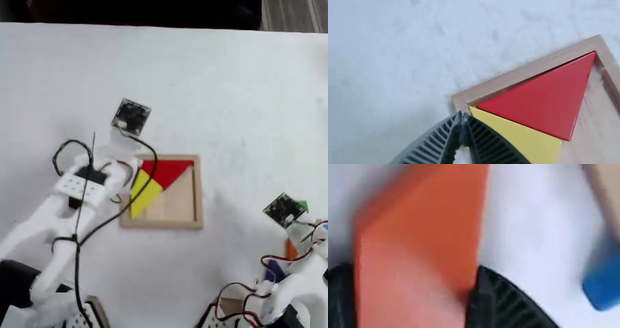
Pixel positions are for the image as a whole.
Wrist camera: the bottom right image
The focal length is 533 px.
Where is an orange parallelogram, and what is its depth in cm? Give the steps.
Pixel: (415, 267)
Edge pixels: (353, 249), (476, 265)
Size in the image = √((476 - 353)² + (265 - 249)²) = 124 px
Physical size ≈ 3.0 cm
Depth = focal length × physical size / size in the image = 533 × 3.0 / 124 = 12.9 cm
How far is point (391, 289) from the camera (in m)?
0.131
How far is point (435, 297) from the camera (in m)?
0.135
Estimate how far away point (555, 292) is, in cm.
14.7
